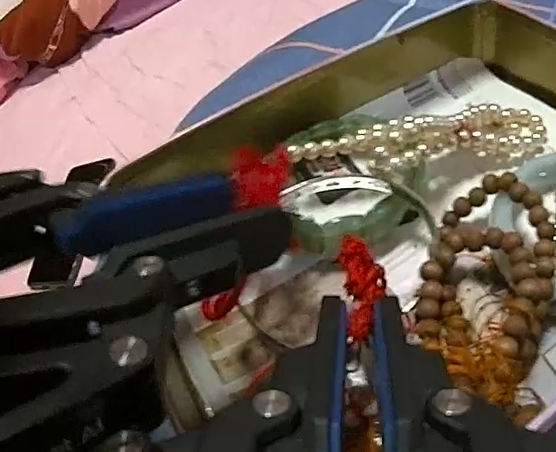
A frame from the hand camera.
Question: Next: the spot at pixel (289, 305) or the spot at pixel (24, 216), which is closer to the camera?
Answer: The spot at pixel (24, 216).

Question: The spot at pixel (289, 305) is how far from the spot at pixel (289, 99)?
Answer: Roughly 8.0 cm.

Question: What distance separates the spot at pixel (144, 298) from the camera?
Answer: Roughly 9.4 cm.

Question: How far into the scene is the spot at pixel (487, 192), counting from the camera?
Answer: Roughly 15.8 cm.

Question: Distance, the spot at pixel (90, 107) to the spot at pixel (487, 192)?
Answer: Roughly 60.5 cm.

